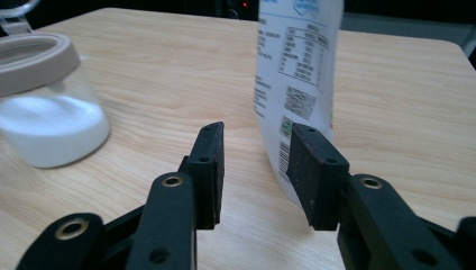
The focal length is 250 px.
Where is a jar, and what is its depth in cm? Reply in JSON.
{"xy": [53, 120], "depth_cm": 19.2}
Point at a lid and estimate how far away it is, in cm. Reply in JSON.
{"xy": [52, 50], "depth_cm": 18.1}
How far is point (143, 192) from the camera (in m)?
0.19
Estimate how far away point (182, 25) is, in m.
0.52
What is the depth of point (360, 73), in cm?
33.6
